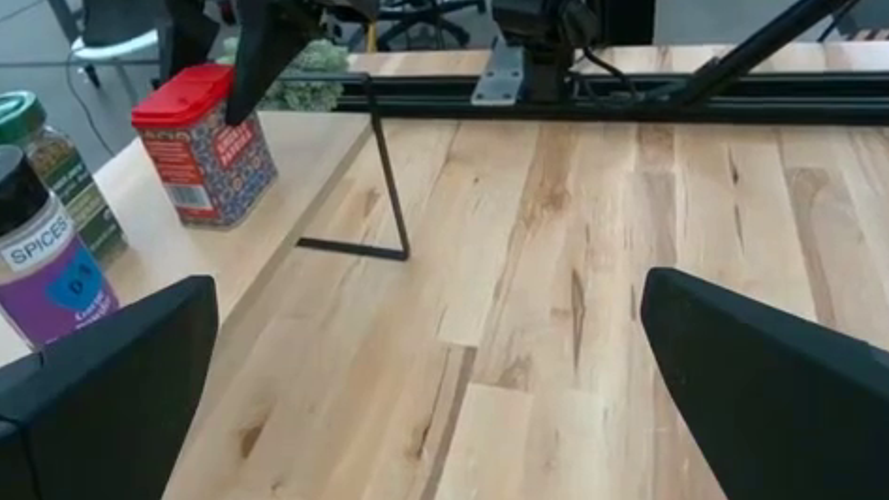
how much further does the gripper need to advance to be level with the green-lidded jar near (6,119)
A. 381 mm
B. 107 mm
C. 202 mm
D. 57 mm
C.
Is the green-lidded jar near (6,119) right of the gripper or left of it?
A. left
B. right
A.
